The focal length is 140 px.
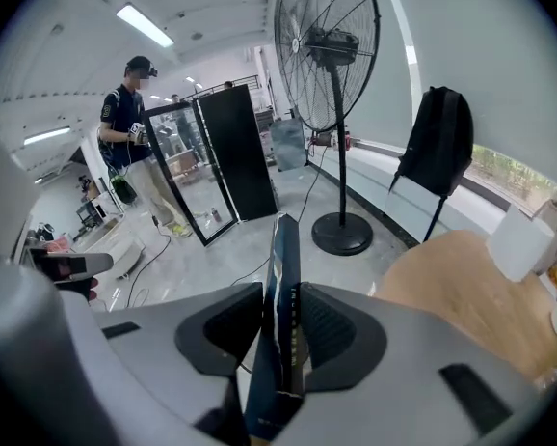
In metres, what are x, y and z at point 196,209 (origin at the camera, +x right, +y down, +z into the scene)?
(-0.593, -0.096, 0.969)

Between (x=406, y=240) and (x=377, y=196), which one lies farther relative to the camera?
(x=377, y=196)

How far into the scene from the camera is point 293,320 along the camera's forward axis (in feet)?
0.324

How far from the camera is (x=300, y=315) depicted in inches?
4.00

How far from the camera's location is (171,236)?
4.489 ft

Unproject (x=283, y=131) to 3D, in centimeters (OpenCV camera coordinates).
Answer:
(7.7, -136.4, 195.9)

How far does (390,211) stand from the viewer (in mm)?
785

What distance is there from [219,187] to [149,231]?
1409 mm

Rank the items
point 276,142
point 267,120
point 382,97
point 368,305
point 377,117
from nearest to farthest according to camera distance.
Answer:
point 368,305
point 382,97
point 377,117
point 276,142
point 267,120

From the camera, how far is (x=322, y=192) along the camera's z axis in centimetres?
145.5

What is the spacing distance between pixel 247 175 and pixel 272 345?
3.590 ft

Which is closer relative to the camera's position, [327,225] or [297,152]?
[327,225]

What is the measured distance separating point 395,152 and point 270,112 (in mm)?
2990

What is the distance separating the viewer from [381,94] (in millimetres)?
658

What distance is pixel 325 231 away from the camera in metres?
0.932

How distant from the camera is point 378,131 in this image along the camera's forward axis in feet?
2.788

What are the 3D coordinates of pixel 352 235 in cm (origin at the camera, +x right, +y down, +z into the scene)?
(45.6, 7.8, 84.8)

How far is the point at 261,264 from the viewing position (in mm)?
870

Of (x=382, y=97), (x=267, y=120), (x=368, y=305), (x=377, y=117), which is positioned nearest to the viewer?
(x=368, y=305)

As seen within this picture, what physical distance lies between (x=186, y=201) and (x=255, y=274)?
26.34 inches

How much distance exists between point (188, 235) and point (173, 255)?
0.259 m

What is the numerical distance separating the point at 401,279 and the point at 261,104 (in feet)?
17.459

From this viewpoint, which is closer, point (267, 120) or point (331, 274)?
point (331, 274)
